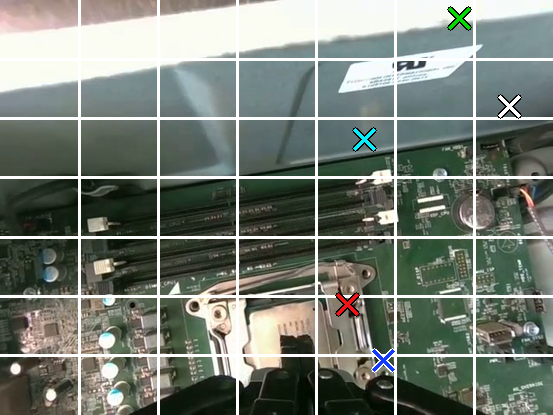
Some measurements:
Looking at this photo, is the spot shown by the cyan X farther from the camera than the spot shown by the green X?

Yep.

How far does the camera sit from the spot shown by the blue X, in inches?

7.3

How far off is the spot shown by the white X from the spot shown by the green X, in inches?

5.0

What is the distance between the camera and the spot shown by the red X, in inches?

7.1

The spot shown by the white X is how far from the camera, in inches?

5.5

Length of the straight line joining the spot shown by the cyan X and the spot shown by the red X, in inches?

3.4

